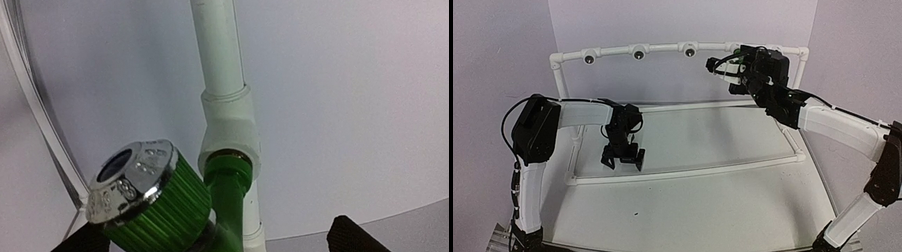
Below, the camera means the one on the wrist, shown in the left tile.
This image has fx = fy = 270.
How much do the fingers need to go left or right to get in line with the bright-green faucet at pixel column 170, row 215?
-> left: 1.7 cm
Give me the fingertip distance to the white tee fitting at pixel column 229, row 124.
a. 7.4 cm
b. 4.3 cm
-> a
